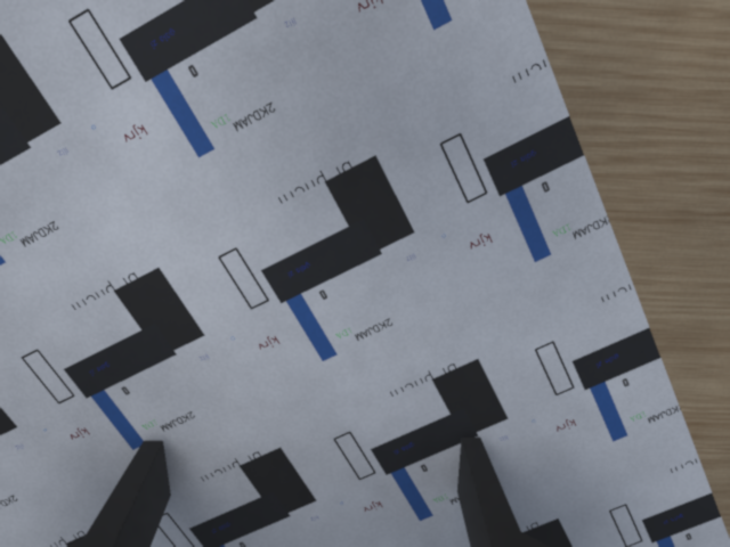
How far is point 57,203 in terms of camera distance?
13.5 centimetres

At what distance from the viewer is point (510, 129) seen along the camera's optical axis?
0.131m

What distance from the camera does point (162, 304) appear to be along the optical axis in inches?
5.67

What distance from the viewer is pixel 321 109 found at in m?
0.129

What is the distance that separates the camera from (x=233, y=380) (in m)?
0.152

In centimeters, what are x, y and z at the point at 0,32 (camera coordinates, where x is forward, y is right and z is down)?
(12.2, -7.6, -5.0)

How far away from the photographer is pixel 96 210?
13.6 centimetres

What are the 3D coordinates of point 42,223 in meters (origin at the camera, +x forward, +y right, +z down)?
(0.137, -0.075, -0.012)

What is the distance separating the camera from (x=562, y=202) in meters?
0.137

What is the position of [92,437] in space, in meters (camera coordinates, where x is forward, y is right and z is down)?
(0.157, -0.073, 0.044)

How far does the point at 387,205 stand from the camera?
5.37 inches

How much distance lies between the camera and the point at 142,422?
15.5 centimetres
